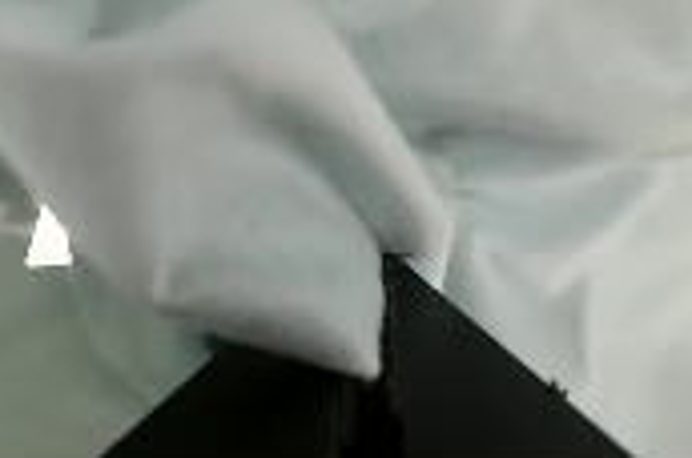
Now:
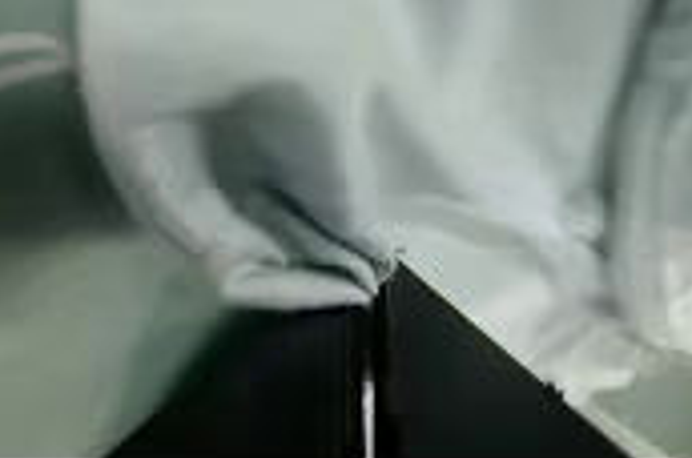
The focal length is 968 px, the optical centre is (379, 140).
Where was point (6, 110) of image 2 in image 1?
out of view
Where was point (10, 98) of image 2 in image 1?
out of view
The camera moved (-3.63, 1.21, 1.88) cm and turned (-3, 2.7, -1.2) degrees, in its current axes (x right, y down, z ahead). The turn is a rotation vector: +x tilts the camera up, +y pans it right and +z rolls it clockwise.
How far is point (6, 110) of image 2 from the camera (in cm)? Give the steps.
In image 1: out of view, so can't triangulate
Depth ≈ 12.1 cm
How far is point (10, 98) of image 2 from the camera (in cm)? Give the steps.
In image 1: out of view, so can't triangulate
Depth ≈ 12.0 cm
